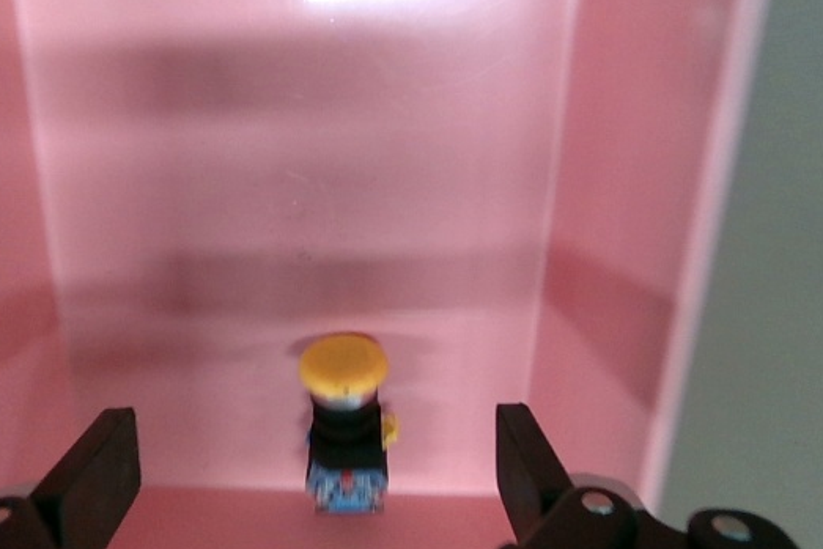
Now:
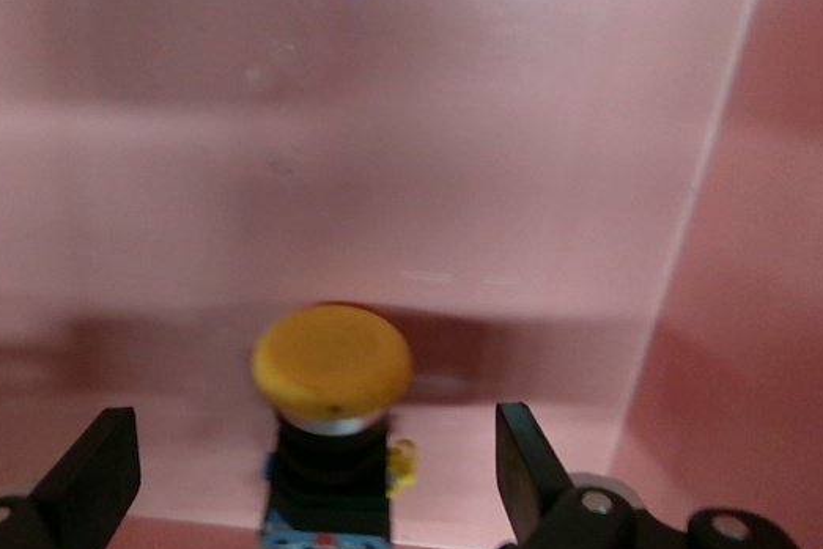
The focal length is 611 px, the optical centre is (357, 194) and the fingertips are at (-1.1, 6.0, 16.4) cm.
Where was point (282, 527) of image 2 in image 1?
[320, 469]
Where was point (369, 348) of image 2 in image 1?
[364, 356]
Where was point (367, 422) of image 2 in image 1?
[365, 400]
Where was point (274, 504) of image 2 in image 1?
[317, 455]
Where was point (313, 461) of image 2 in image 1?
[335, 427]
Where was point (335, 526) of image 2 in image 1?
[353, 464]
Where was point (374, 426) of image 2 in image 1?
[370, 403]
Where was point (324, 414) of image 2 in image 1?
[340, 397]
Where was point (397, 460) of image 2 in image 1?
[386, 425]
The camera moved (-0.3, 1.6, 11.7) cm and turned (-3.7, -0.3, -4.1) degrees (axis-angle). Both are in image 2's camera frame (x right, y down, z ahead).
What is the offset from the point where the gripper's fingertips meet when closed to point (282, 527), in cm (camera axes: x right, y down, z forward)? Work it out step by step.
Match in image 1: (320, 469)
Lens distortion: small
Without the rotation = (320, 469) rotated by (3.7, 0.3, 4.1) degrees = (306, 420)
Disparity in y = 420 - 527 = -107 px
Pixels from centre = 420 - 194 = 226 px
Depth = (focal length · move down - pixels from centre · move ahead) / disparity = (611 · 1.6 - 226 · 11.7) / (-107) = (977.6 - 2644.2) / (-107) = -1666.6 / (-107) = 15.6 cm
Right of the camera = (x - centre x) · depth / focal length = (282 - 357) · 15.6 / 611 = -1.9 cm
Down from the camera = (y - centre y) · depth / focal length = (527 - 194) · 15.6 / 611 = 8.5 cm
Offset = (right, down, depth) - fingertips = (-1.9, 8.5, 15.6) - (-1.1, 6.0, 16.4) = (-0.8, 2.5, -0.8) cm
Between the fingers? no
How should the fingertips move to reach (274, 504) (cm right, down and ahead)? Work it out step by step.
Match in image 1: (317, 455)
Lens distortion: small
Without the rotation = (317, 455) rotated by (3.7, 0.3, 4.1) degrees = (304, 406)
Disparity in y = 406 - 504 = -98 px
Pixels from centre = 406 - 194 = 212 px
Depth = (focal length · move down - pixels from centre · move ahead) / disparity = (611 · 1.6 - 212 · 11.7) / (-98) = (977.6 - 2480.4) / (-98) = -1502.8 / (-98) = 15.3 cm
Right of the camera = (x - centre x) · depth / focal length = (274 - 357) · 15.3 / 611 = -2.1 cm
Down from the camera = (y - centre y) · depth / focal length = (504 - 194) · 15.3 / 611 = 7.8 cm
Offset = (right, down, depth) - fingertips = (-2.1, 7.8, 15.3) - (-1.1, 6.0, 16.4) = (-1.0, 1.8, -1.1) cm
Between the fingers? maybe
